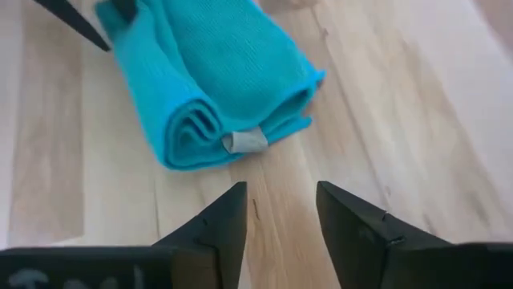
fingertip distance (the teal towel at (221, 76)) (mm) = 74
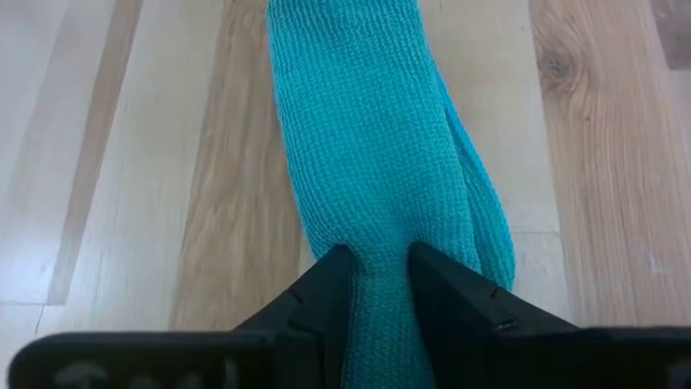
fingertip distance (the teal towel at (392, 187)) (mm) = 22
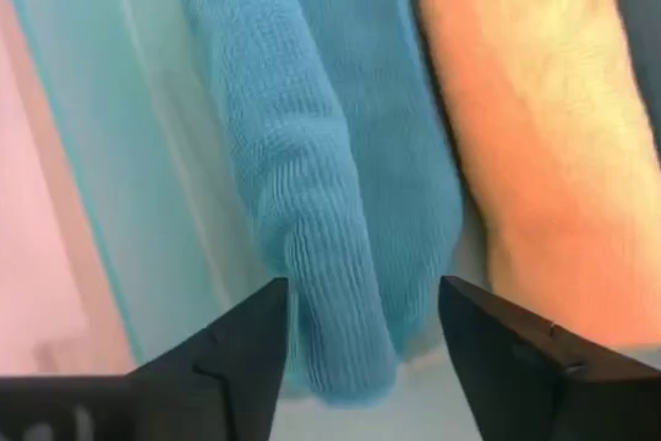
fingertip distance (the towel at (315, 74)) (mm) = 66
